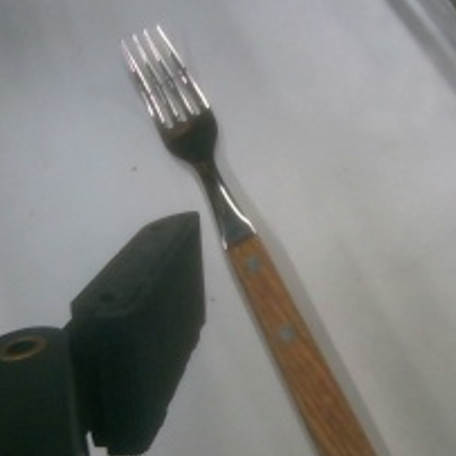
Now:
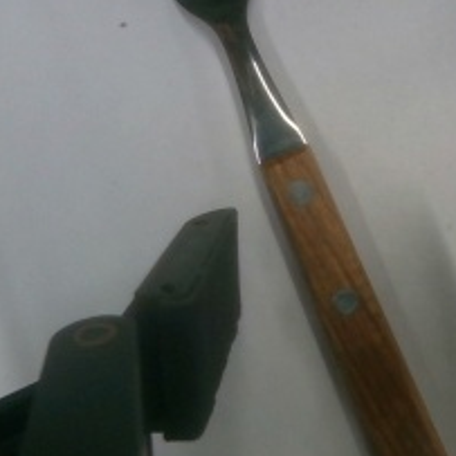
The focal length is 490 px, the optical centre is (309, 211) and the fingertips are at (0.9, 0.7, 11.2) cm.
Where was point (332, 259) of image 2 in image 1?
[275, 305]
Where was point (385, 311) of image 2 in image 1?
[314, 337]
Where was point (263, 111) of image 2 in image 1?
[227, 215]
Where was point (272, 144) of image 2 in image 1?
[233, 235]
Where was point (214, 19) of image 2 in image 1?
[193, 159]
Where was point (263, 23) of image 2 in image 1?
[226, 160]
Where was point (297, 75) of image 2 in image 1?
[251, 191]
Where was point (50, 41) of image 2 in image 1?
[85, 184]
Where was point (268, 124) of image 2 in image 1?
[230, 223]
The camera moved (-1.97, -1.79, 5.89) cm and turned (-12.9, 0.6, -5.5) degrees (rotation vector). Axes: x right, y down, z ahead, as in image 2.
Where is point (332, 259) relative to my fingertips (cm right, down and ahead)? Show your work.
Match in image 1: (275, 305)
Lens distortion: small
Corrected for the turn = (275, 305) rotated by (12.9, -0.6, 5.5) degrees = (267, 190)
Parallax in y = 190 - 259 = -69 px
Pixels from centre = 190 - 211 = -21 px
Depth = (focal length * move down - pixels from centre * move ahead) / parallax = (490 * (-1.79) - (-21) * 5.89) / (-69) = (-877.1 - (-123.69)) / (-69) = -753.41 / (-69) = 10.9 cm
Right of the camera = (x - centre x) * depth / focal length = (332 - 309) * 10.9 / 490 = 0.5 cm
Down from the camera = (y - centre y) * depth / focal length = (259 - 211) * 10.9 / 490 = 1.1 cm
Offset = (right, down, depth) - fingertips = (0.5, 1.1, 10.9) - (0.9, 0.7, 11.2) = (-0.4, 0.4, -0.3) cm
Between the fingers? yes
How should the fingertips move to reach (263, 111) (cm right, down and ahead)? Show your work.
Match in image 1: (227, 215)
Lens distortion: small
Corrected for the turn = (227, 215) rotated by (12.9, -0.6, 5.5) degrees = (225, 95)
Parallax in x = 225 - 263 = -38 px
Pixels from centre = 225 - 309 = -84 px
Depth = (focal length * move right - pixels from centre * move ahead) / parallax = (490 * (-1.97) - (-84) * 5.89) / (-38) = (-965.3 - (-494.76)) / (-38) = -470.54 / (-38) = 12.4 cm
Right of the camera = (x - centre x) * depth / focal length = (263 - 309) * 12.4 / 490 = -1.2 cm
Down from the camera = (y - centre y) * depth / focal length = (111 - 211) * 12.4 / 490 = -2.5 cm
Offset = (right, down, depth) - fingertips = (-1.2, -2.5, 12.4) - (0.9, 0.7, 11.2) = (-2.1, -3.2, 1.2) cm
Between the fingers? no
